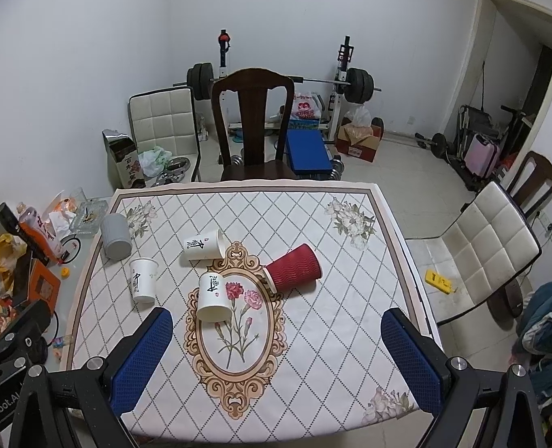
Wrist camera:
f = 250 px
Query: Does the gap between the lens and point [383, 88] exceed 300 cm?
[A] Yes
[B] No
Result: [B]
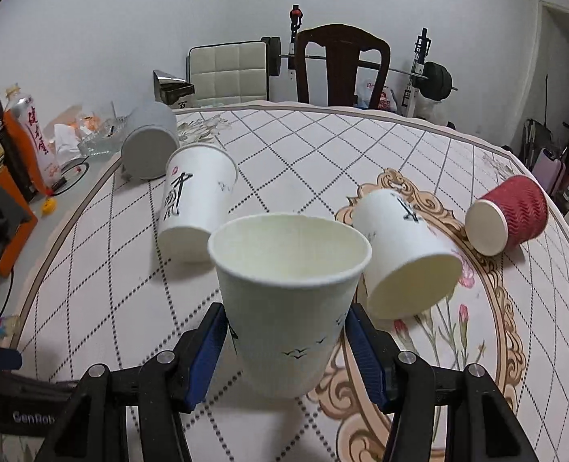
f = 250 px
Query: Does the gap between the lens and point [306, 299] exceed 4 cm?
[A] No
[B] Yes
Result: [B]
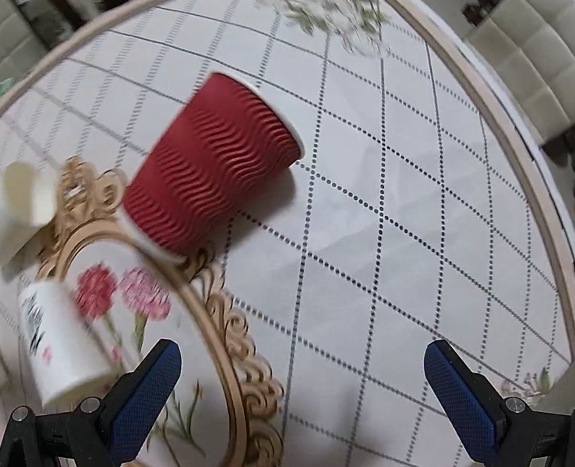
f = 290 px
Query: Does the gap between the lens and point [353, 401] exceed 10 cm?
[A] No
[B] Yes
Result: [B]
